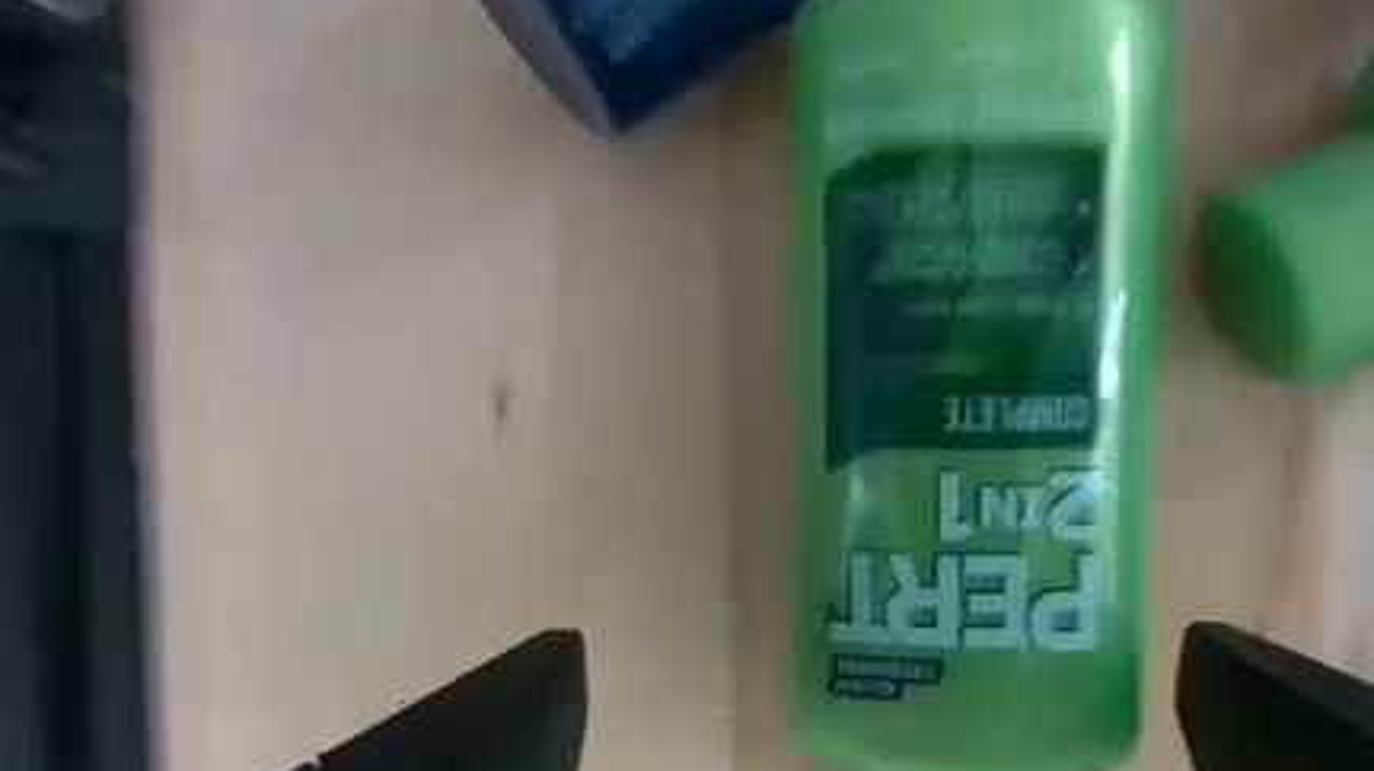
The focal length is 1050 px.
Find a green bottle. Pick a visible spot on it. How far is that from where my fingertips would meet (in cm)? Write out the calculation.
Where the fingertips would meet: pixel (912, 688), depth ≈ 10.9 cm
Green bottle: pixel (980, 68), depth ≈ 9.1 cm
Ahead = object depth - fingertip depth = 9.1 - 10.9 = -1.8 cm
Right of the fingertips ≈ 0.4 cm
Down from the fingertips ≈ -5.7 cm
Total distance = √(ahead² + right² + down²) = √((-1.8)² + 0.4² + (-5.7)²) = 6.0 cm
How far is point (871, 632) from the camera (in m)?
0.099
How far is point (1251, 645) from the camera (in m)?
0.100
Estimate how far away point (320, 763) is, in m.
0.075
